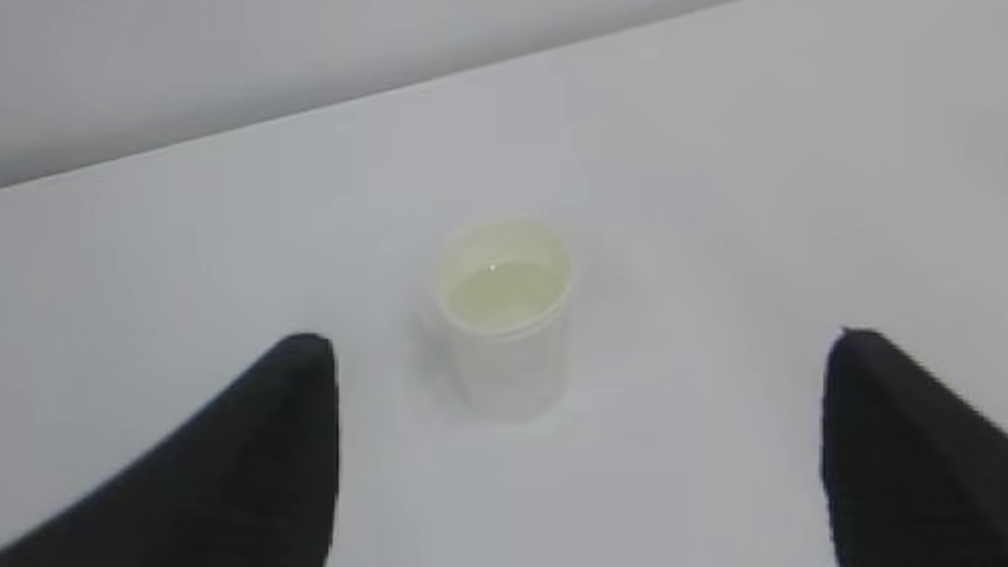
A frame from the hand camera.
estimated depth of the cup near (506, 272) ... 49.1 centimeters
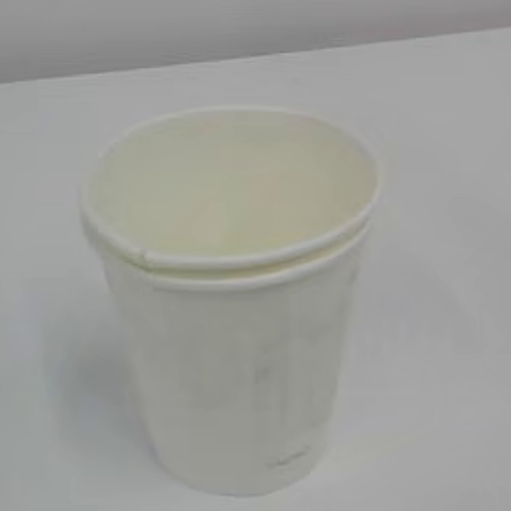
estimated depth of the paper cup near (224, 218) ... 24.9 centimeters
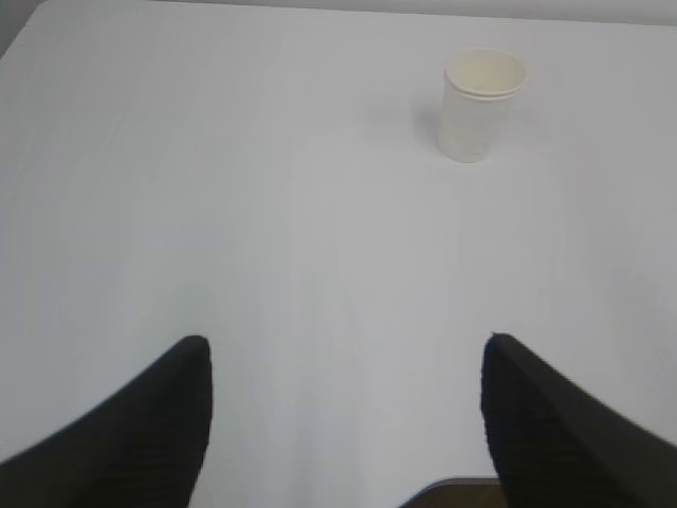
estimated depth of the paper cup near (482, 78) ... 49.1 centimeters
